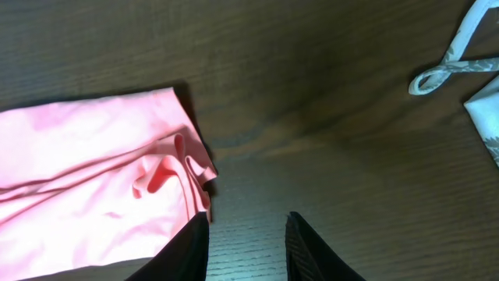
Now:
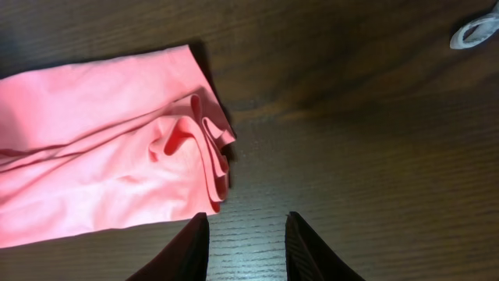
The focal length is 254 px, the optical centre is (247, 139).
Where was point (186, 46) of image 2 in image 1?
[171, 88]
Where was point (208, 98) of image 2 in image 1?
[191, 137]
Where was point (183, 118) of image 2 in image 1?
[167, 156]
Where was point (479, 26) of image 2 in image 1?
[431, 76]
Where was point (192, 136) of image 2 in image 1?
[175, 173]
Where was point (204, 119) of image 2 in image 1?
[187, 157]
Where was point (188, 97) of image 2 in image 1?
[172, 136]
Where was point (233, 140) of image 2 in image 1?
[215, 176]
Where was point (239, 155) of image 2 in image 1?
[221, 190]
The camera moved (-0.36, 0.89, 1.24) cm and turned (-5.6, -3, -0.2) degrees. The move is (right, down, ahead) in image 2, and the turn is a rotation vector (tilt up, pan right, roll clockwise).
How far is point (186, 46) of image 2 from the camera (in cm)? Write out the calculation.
Match in image 1: (171, 88)
Lens distortion: small
With the camera's turn undone = (171, 88) rotated by (5.6, 3, 0.2) degrees = (184, 62)
Disparity in y = 62 - 46 = 16 px
Pixels from centre = 62 - 139 = -77 px
Depth = (focal length * move down - pixels from centre * move ahead) / disparity = (254 * 0.89 - (-77) * 1.24) / 16 = (226.06 - (-95.48)) / 16 = 321.54 / 16 = 20.1 cm
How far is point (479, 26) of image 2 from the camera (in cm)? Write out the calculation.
Match in image 1: (431, 76)
Lens distortion: small
With the camera's turn undone = (431, 76) rotated by (5.6, 3, 0.2) degrees = (459, 46)
Disparity in x = 459 - 479 = -20 px
Pixels from centre = 459 - 247 = 212 px
Depth = (focal length * move right - pixels from centre * move ahead) / disparity = (254 * (-0.36) - 212 * 1.24) / (-20) = (-91.44 - 262.88) / (-20) = -354.32 / (-20) = 17.7 cm
